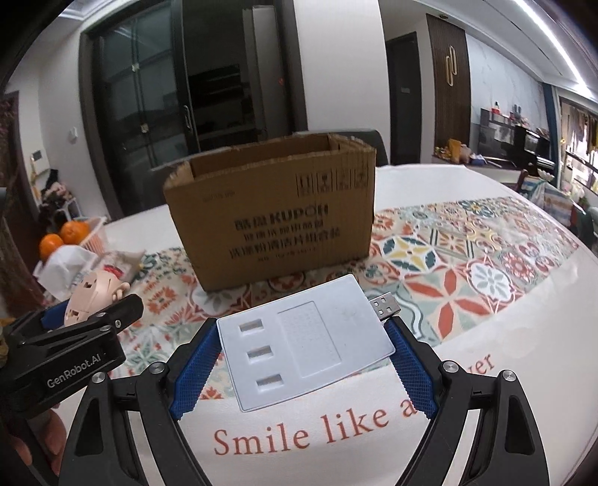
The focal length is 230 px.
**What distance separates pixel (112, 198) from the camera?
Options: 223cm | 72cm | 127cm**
127cm

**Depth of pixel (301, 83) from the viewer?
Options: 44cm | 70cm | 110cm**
110cm

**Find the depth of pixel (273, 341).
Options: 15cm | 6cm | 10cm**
10cm

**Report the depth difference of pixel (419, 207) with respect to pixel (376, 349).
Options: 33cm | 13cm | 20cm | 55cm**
33cm

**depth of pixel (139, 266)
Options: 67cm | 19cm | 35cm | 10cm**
35cm

